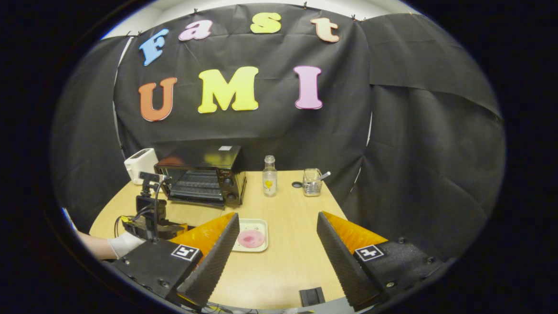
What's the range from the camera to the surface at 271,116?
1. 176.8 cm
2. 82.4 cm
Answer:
2. 82.4 cm
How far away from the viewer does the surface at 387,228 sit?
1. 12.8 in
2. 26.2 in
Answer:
2. 26.2 in
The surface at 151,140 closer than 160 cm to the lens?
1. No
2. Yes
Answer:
2. Yes
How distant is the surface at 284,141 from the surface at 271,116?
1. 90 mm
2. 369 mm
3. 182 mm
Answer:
3. 182 mm
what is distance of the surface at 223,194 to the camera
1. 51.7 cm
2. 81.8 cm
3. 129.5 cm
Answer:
1. 51.7 cm
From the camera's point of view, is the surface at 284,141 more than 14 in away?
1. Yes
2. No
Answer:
1. Yes
